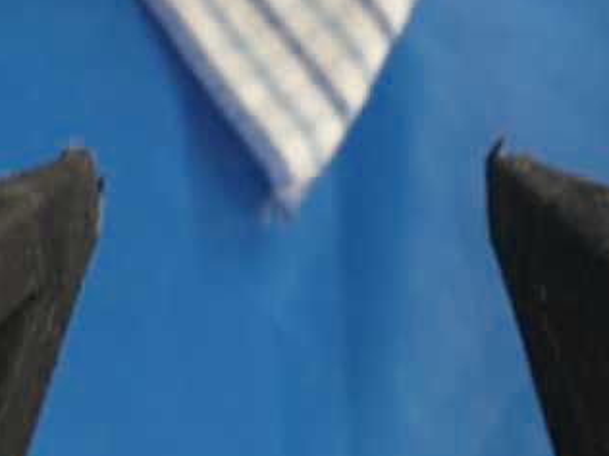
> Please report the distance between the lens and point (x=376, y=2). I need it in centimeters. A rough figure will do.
About 41 centimeters.
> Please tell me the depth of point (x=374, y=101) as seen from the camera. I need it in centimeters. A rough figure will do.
About 42 centimeters.
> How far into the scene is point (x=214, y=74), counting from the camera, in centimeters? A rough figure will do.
About 40 centimeters.
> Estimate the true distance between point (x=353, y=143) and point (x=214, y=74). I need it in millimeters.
About 52 millimeters.
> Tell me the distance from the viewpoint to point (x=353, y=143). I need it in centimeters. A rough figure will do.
About 41 centimeters.
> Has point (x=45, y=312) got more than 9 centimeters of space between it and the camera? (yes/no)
Yes.
